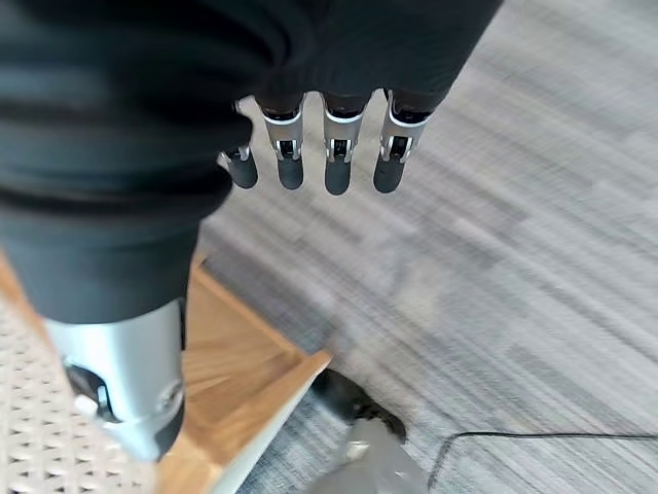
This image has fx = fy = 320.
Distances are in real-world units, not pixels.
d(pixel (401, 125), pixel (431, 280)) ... 44.6 centimeters
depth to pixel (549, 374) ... 49.7 centimeters
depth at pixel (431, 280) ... 54.1 centimeters
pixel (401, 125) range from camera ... 13.4 centimeters
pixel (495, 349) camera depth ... 51.3 centimeters
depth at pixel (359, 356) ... 54.5 centimeters
